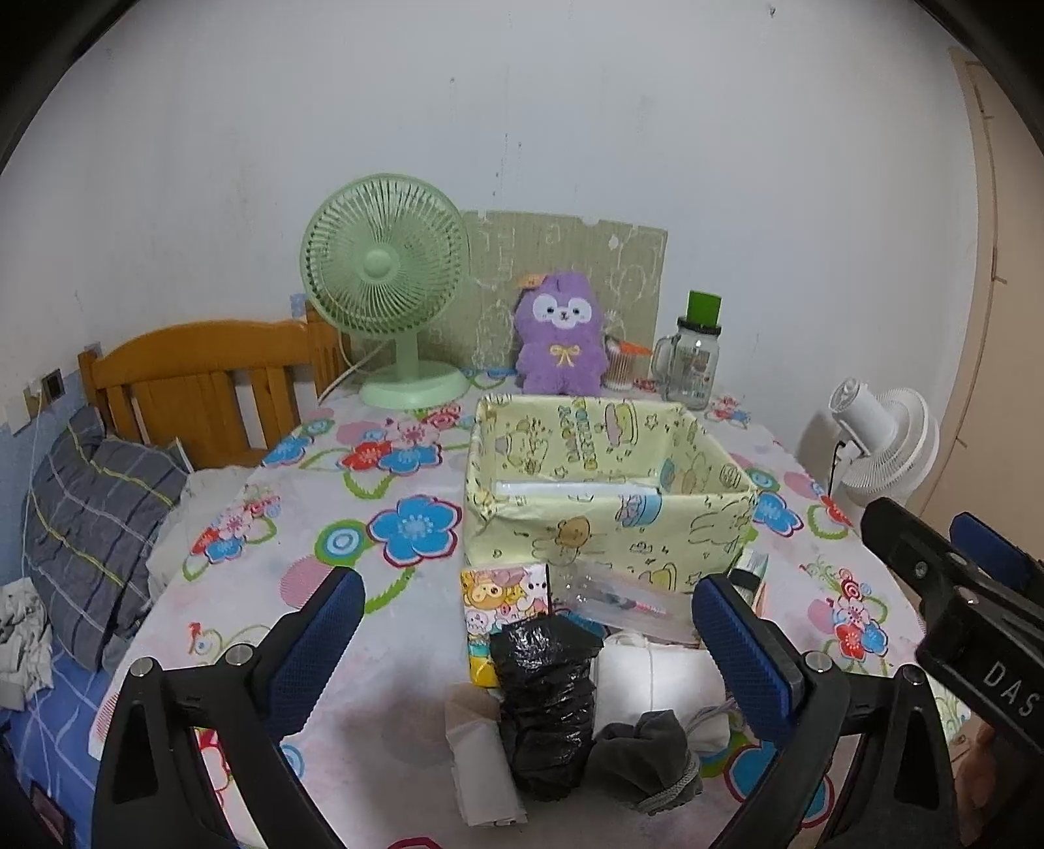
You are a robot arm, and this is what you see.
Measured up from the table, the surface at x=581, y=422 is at 7.5cm.
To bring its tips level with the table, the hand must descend 13.7cm.
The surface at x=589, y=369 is 5.0cm above the table.
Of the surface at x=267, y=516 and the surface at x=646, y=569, the surface at x=267, y=516 is lower.
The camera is 23.4cm above the table.
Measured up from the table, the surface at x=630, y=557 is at 5.2cm.
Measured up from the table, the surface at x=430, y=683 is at 0.0cm.
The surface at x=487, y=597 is 5.3cm above the table.
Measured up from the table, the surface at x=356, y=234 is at 24.6cm.
